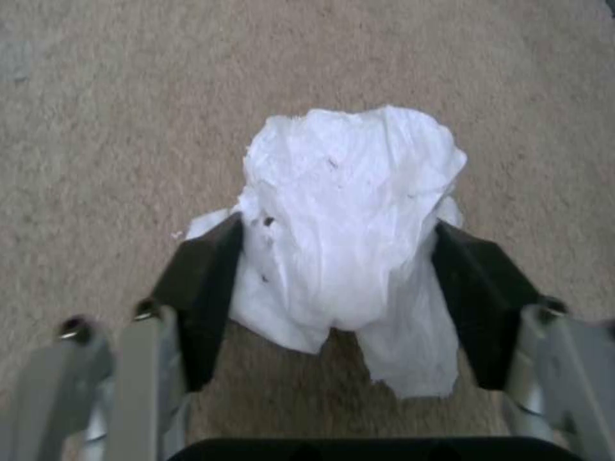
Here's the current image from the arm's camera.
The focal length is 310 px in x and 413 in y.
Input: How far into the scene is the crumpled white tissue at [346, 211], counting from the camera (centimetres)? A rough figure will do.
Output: 12 centimetres
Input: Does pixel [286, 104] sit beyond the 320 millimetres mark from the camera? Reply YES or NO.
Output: NO
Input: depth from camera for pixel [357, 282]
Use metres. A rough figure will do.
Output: 0.11 metres
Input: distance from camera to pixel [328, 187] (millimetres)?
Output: 125 millimetres
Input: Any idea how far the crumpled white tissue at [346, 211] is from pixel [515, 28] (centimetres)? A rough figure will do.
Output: 22 centimetres
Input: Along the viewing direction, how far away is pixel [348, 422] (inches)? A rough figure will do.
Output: 5 inches
